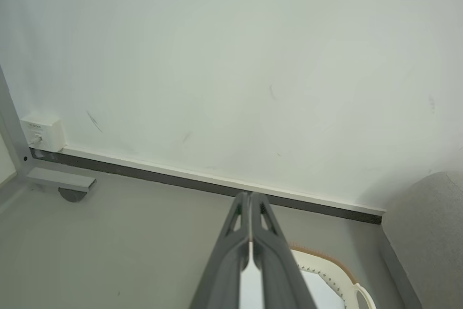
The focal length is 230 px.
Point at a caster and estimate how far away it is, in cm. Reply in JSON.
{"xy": [73, 195], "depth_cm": 63.2}
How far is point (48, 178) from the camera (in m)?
0.59
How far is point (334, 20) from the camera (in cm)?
50.3
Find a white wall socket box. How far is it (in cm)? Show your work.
Pixel: (41, 134)
Opposite edges: (40, 149), (44, 116)
Apparent span = sqrt((44 - 40)**2 + (149 - 116)**2) = 33 px
Physical span ~ 9.6 cm
Depth = focal length * physical span / apparent span = 230 * 9.6 / 33 = 66.9 cm
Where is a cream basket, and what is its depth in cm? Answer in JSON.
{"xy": [345, 296], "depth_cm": 48.3}
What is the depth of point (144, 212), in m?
0.68
